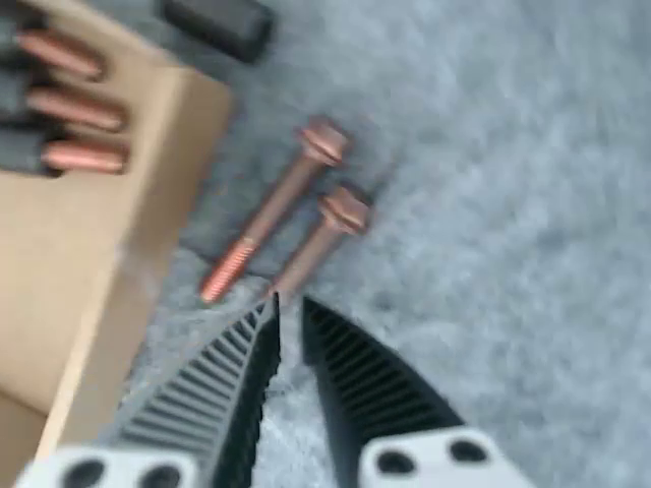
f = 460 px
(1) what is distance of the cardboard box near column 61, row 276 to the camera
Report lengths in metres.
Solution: 0.178 m
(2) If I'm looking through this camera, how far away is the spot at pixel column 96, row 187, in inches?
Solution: 6.6 in
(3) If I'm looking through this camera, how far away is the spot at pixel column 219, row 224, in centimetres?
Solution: 16.9 cm
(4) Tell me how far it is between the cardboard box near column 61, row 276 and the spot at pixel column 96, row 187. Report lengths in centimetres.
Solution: 3.9 cm
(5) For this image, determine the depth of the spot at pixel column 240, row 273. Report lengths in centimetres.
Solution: 16.7 cm
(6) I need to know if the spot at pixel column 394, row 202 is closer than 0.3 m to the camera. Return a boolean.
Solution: True
